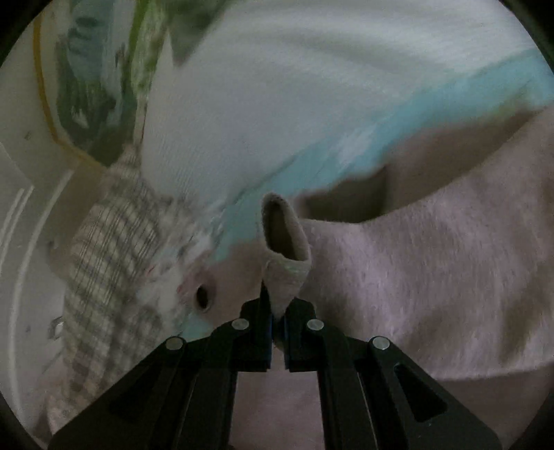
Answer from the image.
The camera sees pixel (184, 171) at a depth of 21.2 inches.
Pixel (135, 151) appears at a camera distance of 27.8 inches.
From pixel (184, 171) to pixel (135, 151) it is 15.9 inches.
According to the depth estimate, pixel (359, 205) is 10.9 inches from the camera.
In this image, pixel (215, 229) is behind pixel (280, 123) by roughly 12.4 inches.
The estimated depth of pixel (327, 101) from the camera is 11.2 inches.
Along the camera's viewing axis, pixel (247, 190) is 21.6 inches out.
